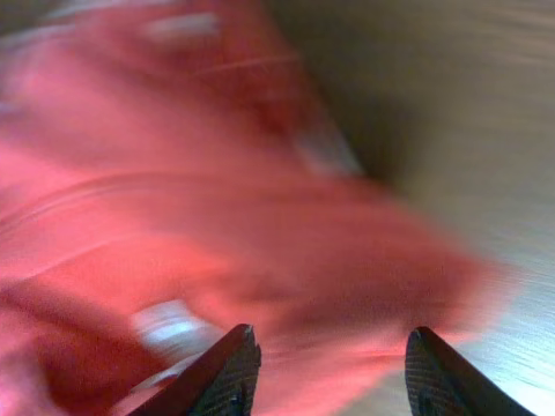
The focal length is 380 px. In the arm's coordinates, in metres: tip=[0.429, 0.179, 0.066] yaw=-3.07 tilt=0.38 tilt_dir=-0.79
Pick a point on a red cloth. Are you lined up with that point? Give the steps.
Red cloth: pixel (195, 231)
Where the gripper would land: (363, 283)
Error right in the image: about -0.063 m
Error up in the image: about 0.019 m
Image right, in the arm's axes = (cos(yaw), sin(yaw)) = (cos(-3.07), sin(-3.07)) = (-0.997, -0.072)
Image up, in the arm's axes = (-sin(yaw), cos(yaw)) = (0.072, -0.997)
Move = error right * image right + error up * image up = -0.063 * (-0.997, -0.072) + 0.019 * (0.072, -0.997) = (0.064, -0.014) m
Target = tip + move = (0.429, 0.179) + (0.064, -0.014) = (0.493, 0.165) m
Length of the move = sqrt(0.064^2 + (-0.014)^2) = 0.066 m
Lined up (within 0.02 m)? 0.066 >= 0.02, so no
